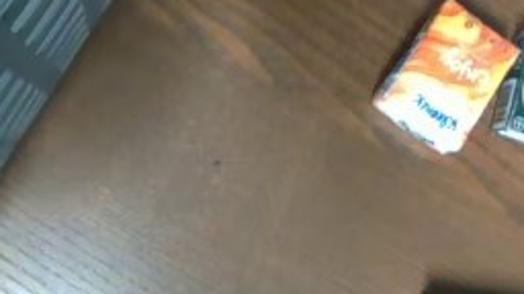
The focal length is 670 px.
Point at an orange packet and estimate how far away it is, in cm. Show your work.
Position in the image: (439, 88)
Edges: (410, 131), (486, 27)
Span in pixels = √((486 − 410)² + (131 − 27)²) = 129 px
Actual span ≈ 7.5 cm
Depth = focal length × actual span ÷ span in pixels = 670 × 7.5 ÷ 129 = 39.0 cm
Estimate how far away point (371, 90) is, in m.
0.395
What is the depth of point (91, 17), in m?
0.313
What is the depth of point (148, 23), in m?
0.378
